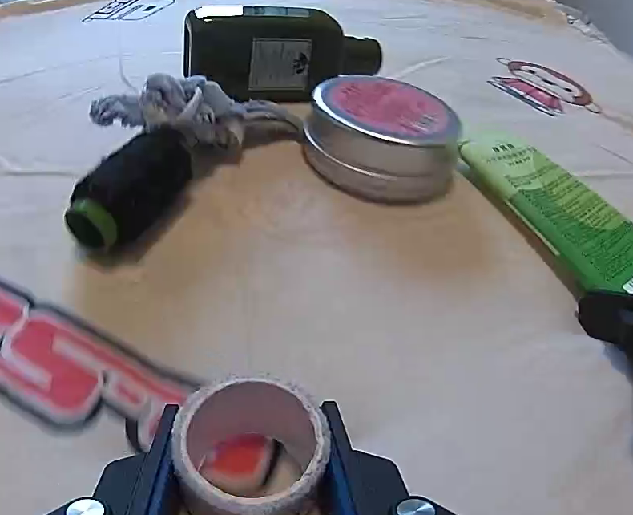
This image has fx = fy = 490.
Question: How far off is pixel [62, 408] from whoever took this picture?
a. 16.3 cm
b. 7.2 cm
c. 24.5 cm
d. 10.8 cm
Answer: d

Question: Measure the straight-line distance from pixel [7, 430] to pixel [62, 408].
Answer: 1.6 cm

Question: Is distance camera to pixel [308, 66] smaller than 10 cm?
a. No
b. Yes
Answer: a

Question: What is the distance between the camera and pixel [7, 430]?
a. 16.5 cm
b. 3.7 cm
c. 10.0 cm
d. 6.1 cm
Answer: c

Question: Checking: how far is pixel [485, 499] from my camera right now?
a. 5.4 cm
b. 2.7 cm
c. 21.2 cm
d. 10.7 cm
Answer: d

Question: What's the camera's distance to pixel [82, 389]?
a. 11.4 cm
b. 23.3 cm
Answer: a

